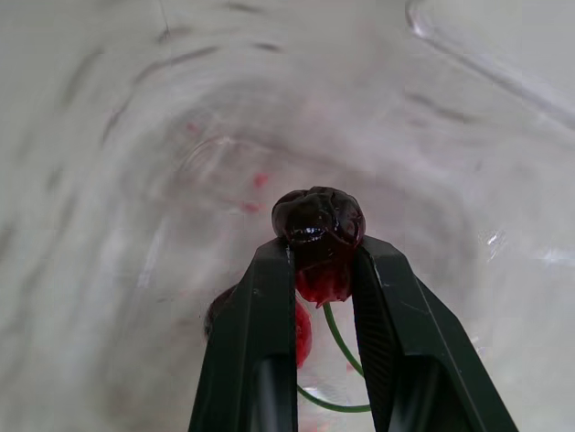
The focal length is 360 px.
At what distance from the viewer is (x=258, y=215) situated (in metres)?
0.116

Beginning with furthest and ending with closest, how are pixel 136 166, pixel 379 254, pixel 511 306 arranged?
pixel 511 306 → pixel 136 166 → pixel 379 254

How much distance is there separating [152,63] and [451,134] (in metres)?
0.102

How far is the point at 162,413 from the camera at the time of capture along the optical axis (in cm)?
11.4

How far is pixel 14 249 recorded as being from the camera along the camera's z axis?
0.098 metres

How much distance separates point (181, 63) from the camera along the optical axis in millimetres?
103

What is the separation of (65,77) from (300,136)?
0.224 feet

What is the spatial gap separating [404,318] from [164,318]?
0.254 feet

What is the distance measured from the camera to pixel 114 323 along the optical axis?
0.108 m

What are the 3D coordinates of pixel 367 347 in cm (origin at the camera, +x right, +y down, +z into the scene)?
(1.7, 2.8, 7.5)

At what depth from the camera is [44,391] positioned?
10.5cm

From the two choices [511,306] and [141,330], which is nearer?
[141,330]

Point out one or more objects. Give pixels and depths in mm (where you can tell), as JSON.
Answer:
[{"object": "dark cherry", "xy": [318, 224], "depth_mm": 87}, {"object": "thin green stem", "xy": [342, 347]}]

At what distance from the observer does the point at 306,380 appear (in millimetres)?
121

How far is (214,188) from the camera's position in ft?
0.366

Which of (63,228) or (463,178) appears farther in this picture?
(463,178)

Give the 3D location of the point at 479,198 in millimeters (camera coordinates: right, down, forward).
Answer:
(72, -7, 134)

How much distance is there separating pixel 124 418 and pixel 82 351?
0.026 metres
